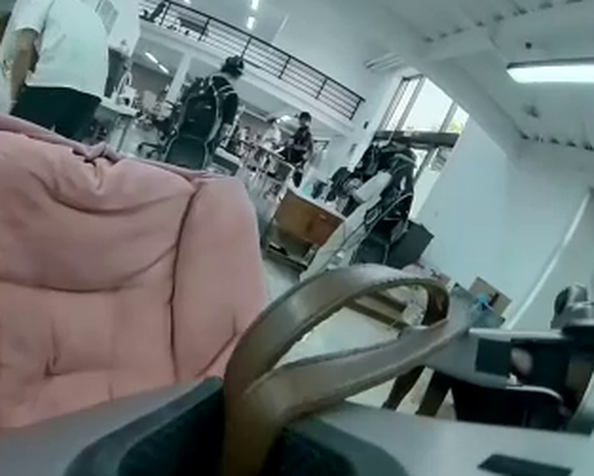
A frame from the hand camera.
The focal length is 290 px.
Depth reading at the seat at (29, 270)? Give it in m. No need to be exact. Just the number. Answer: 0.3
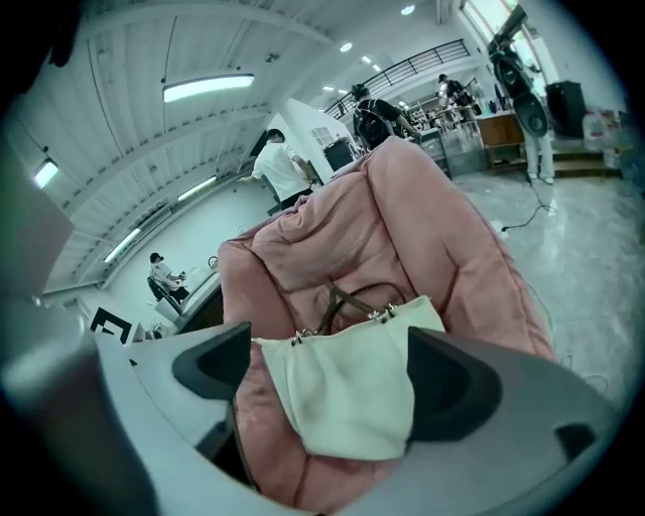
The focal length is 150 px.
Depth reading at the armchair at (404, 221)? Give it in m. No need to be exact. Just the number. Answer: 0.3
